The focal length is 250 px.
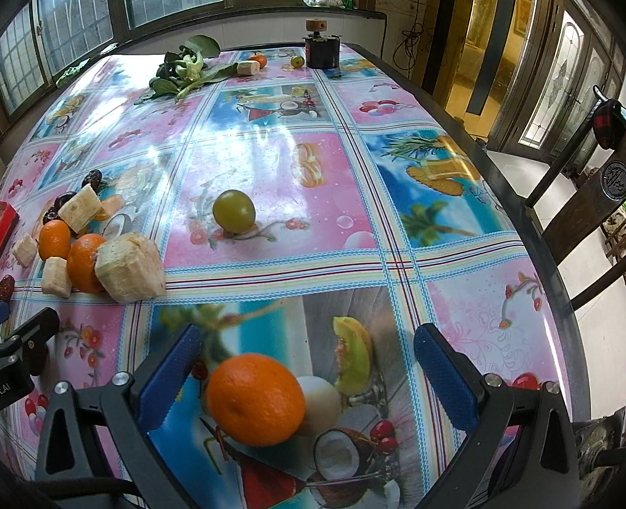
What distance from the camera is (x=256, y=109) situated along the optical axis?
231 millimetres

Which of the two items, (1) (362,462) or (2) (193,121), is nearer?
(1) (362,462)

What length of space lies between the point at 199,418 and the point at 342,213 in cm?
13.7

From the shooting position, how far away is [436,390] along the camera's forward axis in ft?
0.262

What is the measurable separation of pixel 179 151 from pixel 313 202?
13.9cm

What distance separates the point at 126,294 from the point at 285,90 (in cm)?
28.7

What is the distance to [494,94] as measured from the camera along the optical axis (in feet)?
2.851

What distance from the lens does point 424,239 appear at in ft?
0.467

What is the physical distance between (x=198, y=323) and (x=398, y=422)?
0.106m

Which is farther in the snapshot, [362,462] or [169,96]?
[169,96]

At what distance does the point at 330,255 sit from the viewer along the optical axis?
0.135 meters

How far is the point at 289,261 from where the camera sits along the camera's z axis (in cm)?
13.3

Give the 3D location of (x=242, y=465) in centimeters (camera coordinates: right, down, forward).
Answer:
(-3.0, 9.2, 7.7)

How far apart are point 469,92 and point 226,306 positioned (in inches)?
55.09

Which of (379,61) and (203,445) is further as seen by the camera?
(379,61)

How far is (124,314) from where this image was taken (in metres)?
0.111

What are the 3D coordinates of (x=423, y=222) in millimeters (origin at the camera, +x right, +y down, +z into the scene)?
(71, -21, 149)

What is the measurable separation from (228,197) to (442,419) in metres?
0.159

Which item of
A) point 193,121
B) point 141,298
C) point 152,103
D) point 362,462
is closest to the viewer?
point 362,462

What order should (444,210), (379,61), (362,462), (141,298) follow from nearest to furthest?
1. (362,462)
2. (141,298)
3. (444,210)
4. (379,61)

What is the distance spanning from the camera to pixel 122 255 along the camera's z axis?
95mm

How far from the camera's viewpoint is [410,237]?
0.470 ft

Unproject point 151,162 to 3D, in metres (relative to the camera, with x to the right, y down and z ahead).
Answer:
(-0.146, -0.084, 0.183)
